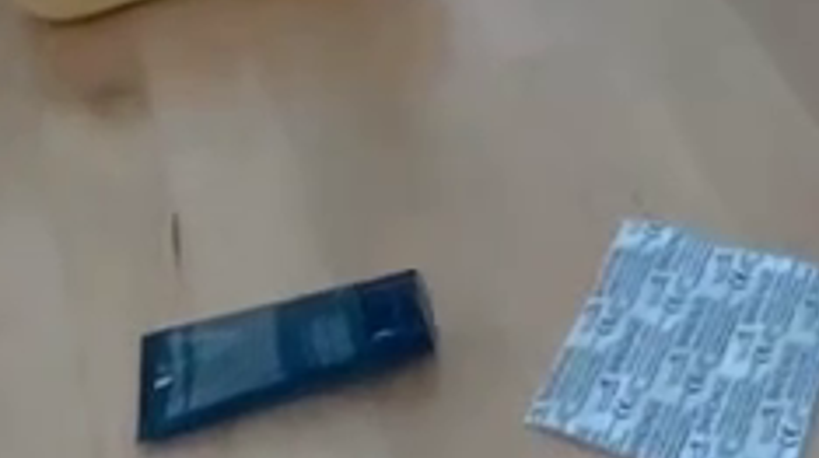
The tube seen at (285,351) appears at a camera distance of 36.8 cm.
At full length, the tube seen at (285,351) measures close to 10.3 cm.
